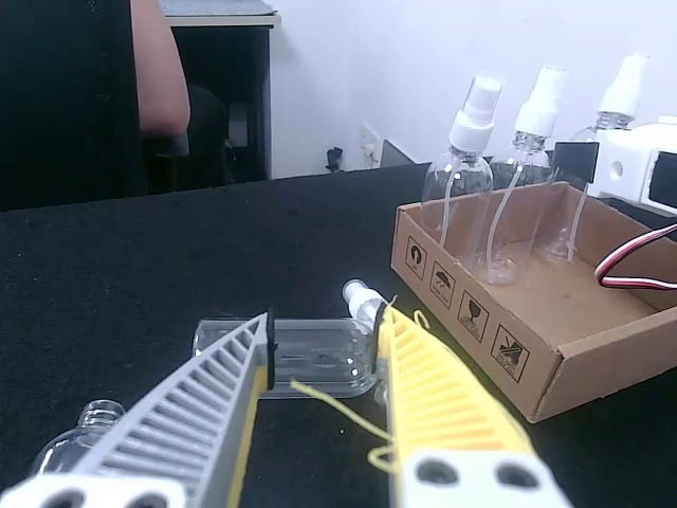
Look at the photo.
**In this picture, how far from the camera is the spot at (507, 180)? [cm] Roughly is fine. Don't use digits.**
Thirty-one centimetres

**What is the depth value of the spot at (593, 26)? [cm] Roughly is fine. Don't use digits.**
Seventy-four centimetres

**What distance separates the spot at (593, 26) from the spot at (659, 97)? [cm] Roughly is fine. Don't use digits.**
Fifteen centimetres

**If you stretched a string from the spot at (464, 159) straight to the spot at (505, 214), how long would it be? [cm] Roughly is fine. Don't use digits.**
Six centimetres

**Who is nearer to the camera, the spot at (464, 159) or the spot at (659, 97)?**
The spot at (464, 159)

